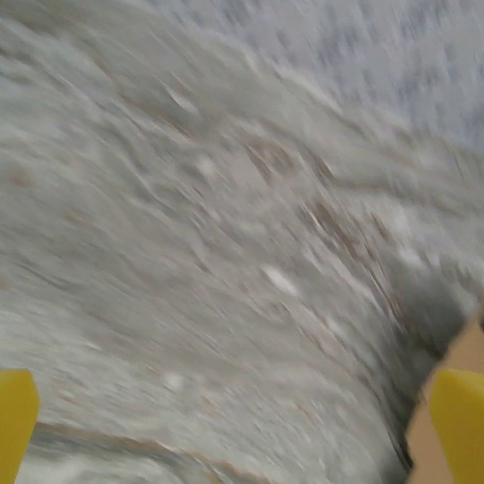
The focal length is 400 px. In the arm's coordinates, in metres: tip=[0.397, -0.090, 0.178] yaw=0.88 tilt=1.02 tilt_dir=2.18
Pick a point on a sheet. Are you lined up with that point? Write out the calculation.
Sheet: at (303, 262)
Spot straight below the gripper: (116, 434)
Offset right in the image ≈ 0.133 m
Offset up in the image ≈ 0.133 m
Image right, in the arm's axes = (cos(yaw), sin(yaw)) = (cos(0.88), sin(0.88)) = (0.637, 0.771)
Image up, in the arm's axes = (-sin(yaw), cos(yaw)) = (-0.771, 0.637)
Move = offset right * image right + offset up * image up = 0.133 * (0.637, 0.771) + 0.133 * (-0.771, 0.637) = (-0.018, 0.187) m
Goal = tip + move = (0.397, -0.090) + (-0.018, 0.187) = (0.379, 0.097) m
Length of the move = sqrt((-0.018)^2 + 0.187^2) = 0.188 m
Lined up (within 0.02 m)? 0.188 >= 0.02, so no
